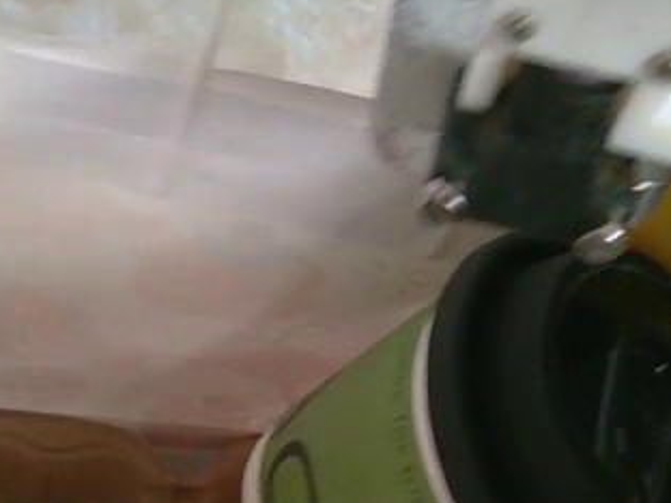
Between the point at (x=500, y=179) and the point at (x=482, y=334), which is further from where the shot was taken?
The point at (x=482, y=334).
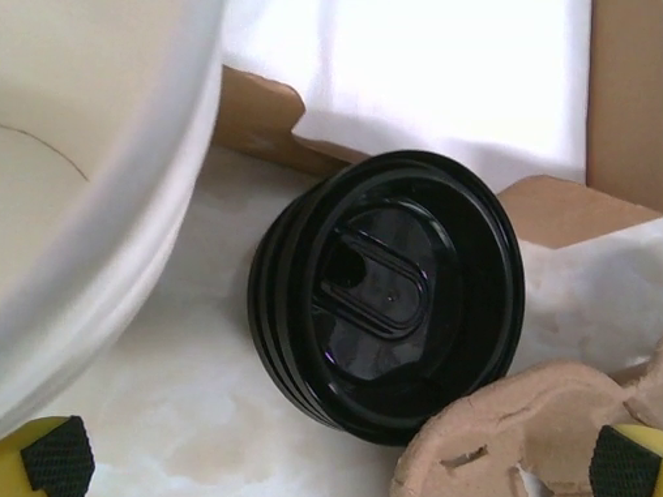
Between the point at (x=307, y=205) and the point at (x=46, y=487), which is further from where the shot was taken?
The point at (x=307, y=205).
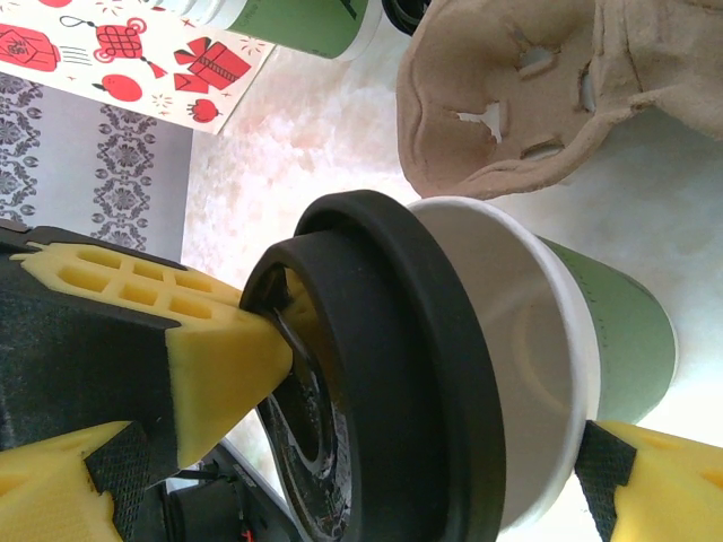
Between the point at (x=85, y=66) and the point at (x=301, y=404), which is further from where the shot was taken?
The point at (x=85, y=66).
